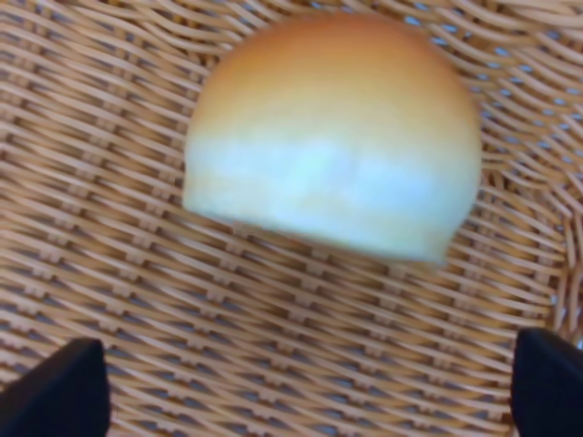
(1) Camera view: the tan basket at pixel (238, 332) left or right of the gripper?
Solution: Left
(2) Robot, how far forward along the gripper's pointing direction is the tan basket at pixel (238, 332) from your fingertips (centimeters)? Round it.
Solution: 4 cm
